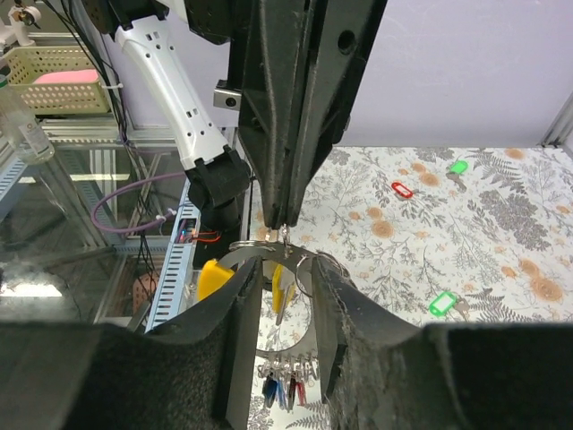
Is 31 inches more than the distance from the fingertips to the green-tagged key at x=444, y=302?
Yep.
